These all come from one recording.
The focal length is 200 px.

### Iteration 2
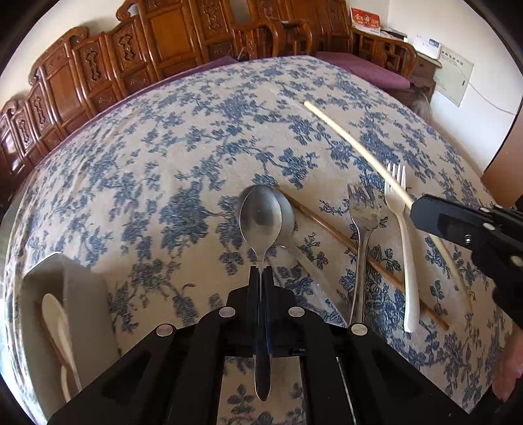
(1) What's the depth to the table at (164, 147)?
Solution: 23.0 cm.
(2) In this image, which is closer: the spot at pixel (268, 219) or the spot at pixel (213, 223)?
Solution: The spot at pixel (268, 219).
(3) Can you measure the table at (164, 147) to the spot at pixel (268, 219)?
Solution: 18.7 cm.

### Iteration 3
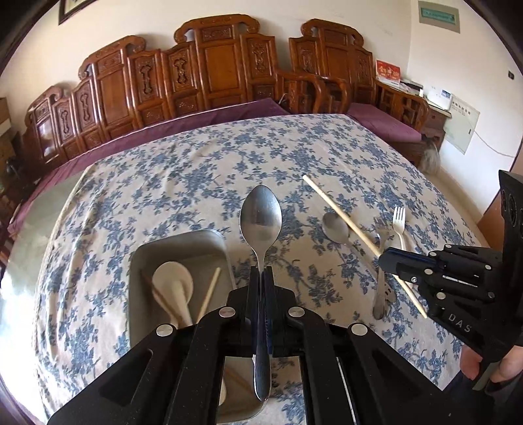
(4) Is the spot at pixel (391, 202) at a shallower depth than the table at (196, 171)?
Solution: Yes.
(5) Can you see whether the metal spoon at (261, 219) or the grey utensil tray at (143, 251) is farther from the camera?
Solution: The grey utensil tray.

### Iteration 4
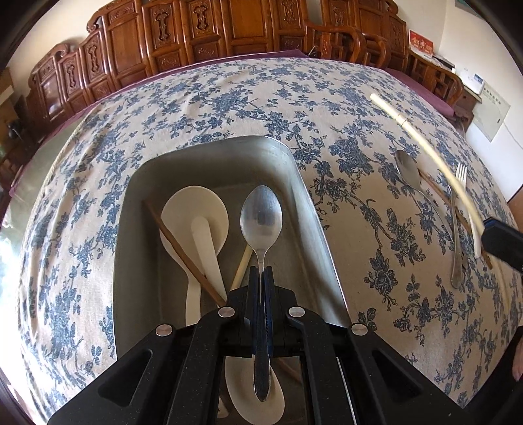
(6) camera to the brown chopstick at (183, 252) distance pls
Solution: 13.1 cm.
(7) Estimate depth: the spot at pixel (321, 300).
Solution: 12.5 cm.
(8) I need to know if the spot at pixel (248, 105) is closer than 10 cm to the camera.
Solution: No.
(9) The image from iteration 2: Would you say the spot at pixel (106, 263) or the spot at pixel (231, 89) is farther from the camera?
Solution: The spot at pixel (231, 89).
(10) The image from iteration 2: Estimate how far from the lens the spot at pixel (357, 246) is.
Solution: 14.3 cm.
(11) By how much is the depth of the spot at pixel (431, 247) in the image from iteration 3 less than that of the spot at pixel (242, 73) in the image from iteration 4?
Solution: 9.5 cm.
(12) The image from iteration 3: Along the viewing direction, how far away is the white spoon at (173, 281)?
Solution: 21.9 cm.
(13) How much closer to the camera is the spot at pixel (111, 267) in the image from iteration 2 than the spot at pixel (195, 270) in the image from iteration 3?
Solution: 10.4 cm.
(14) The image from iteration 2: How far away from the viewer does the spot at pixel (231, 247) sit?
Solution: 15.4 cm.
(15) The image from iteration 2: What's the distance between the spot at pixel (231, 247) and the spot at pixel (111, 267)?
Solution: 12.2 cm.
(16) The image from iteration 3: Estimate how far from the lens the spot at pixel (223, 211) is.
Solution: 32.8 cm.
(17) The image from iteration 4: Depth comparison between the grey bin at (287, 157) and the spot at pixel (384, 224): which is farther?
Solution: The spot at pixel (384, 224).
